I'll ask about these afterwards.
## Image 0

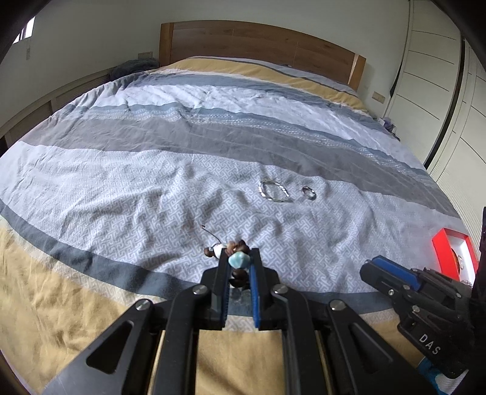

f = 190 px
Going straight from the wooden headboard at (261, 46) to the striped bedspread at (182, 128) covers 1.433 m.
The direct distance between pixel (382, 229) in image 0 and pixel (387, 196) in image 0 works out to 0.107 m.
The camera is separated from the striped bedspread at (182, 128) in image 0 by 0.329 m.
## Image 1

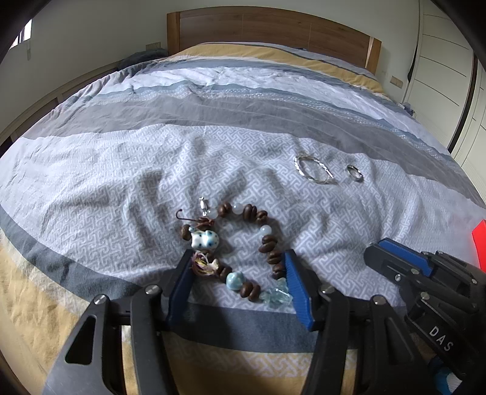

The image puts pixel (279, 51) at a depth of 0.869 m.
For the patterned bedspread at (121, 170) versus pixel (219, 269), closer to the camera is pixel (219, 269).
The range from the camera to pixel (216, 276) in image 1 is 0.094 m.
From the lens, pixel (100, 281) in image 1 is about 0.081 m away.
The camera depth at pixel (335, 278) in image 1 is 0.095 m.
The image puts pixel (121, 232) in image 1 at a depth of 0.104 m.
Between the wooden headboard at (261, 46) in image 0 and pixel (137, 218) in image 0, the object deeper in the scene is the wooden headboard at (261, 46) in image 0.
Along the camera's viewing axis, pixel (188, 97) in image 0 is 0.497 m out.
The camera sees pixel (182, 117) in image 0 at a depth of 0.369 m.
